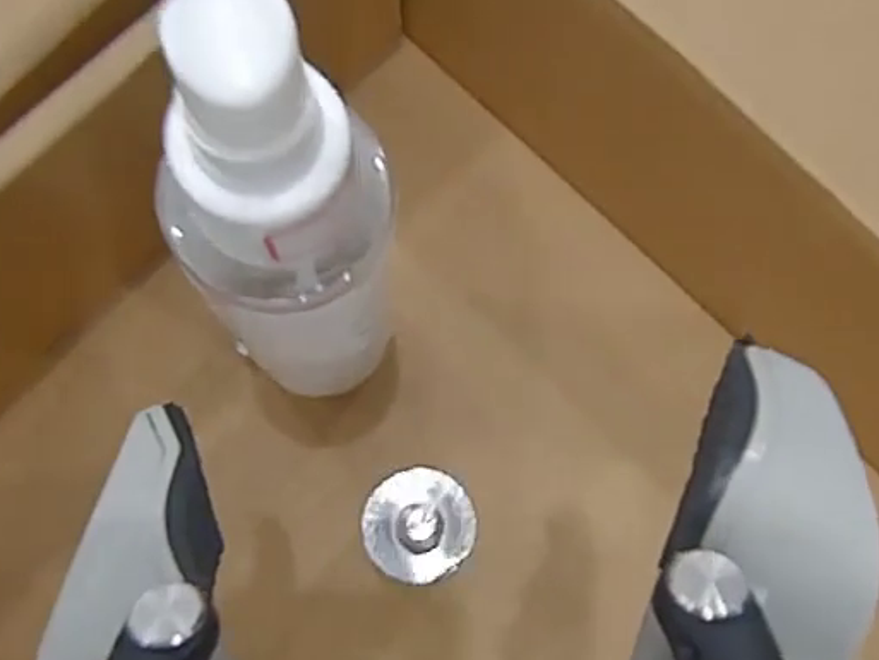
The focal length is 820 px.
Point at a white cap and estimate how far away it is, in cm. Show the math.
Pixel: (232, 55)
Opposite edges: (175, 87), (300, 48)
Apparent size = √((300 − 175)² + (87 − 48)²) = 131 px
Actual size ≈ 1.5 cm
Depth = focal length × actual size / apparent size = 820 × 1.5 / 131 = 9.4 cm
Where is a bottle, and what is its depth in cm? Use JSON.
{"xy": [278, 199], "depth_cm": 11.5}
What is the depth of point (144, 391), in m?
0.225
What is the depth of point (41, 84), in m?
0.174
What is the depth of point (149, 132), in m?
0.188
